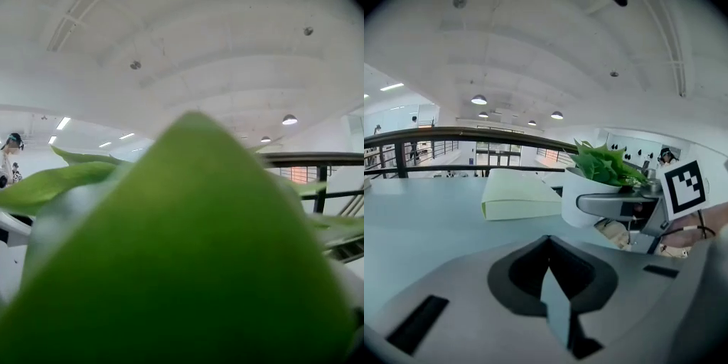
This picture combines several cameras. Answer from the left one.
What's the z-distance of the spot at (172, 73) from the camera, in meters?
roughly 2.48 m
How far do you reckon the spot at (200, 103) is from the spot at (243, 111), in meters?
roughly 1.96 m
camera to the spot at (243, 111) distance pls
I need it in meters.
roughly 4.30 m
